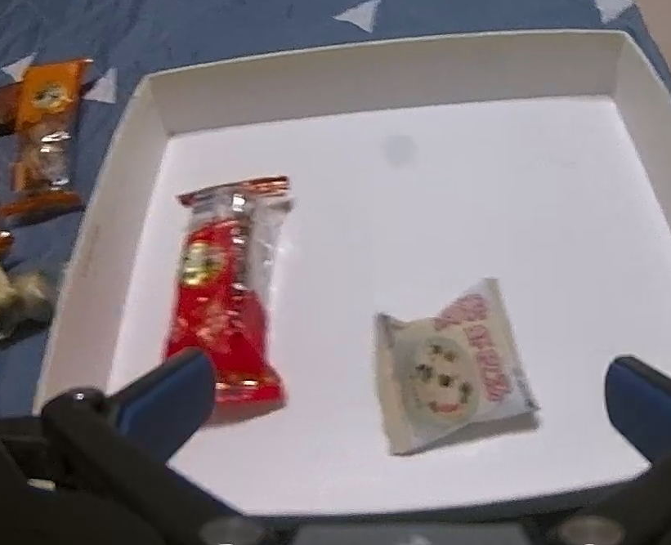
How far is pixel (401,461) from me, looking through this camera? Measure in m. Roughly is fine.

0.26

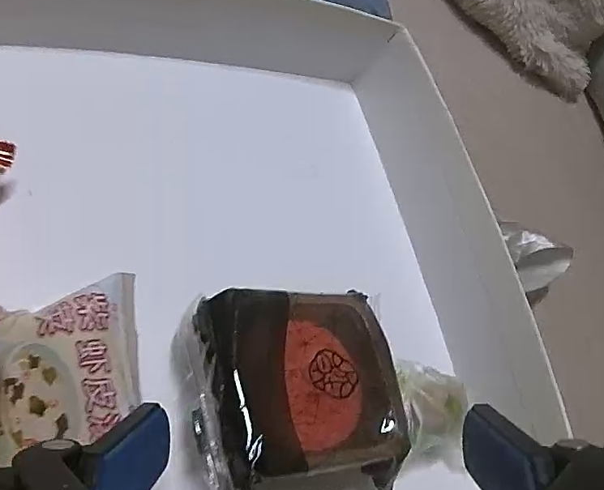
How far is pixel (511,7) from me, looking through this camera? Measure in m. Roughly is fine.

0.48

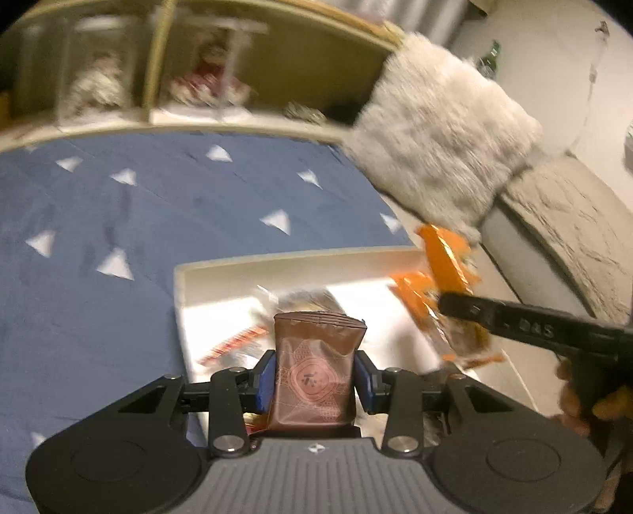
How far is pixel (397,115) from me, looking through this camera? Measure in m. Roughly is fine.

0.50

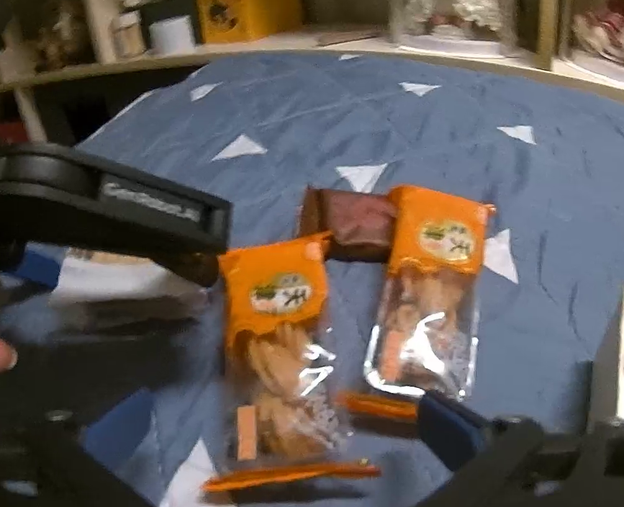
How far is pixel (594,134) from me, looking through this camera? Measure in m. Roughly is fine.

0.35

